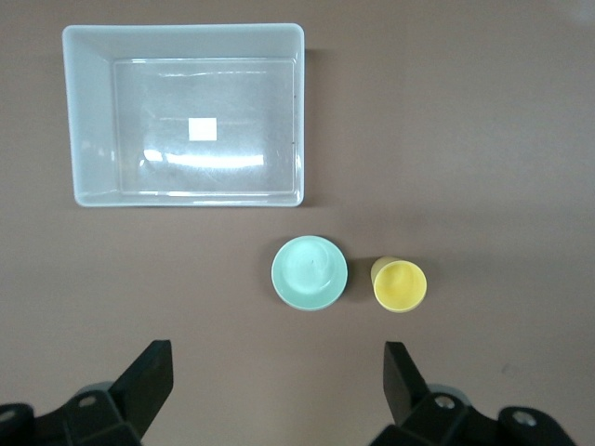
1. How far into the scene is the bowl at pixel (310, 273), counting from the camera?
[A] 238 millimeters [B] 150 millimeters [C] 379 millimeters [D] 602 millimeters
D
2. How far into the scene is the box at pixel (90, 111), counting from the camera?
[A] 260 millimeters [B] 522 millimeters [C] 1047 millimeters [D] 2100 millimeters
B
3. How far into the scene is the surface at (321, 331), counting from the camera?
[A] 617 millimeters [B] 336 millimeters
A
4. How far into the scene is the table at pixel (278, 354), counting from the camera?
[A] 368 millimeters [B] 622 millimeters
B
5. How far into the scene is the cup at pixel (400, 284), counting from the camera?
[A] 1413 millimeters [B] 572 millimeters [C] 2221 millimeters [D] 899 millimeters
B
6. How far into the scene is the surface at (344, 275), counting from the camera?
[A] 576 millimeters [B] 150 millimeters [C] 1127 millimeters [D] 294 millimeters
A
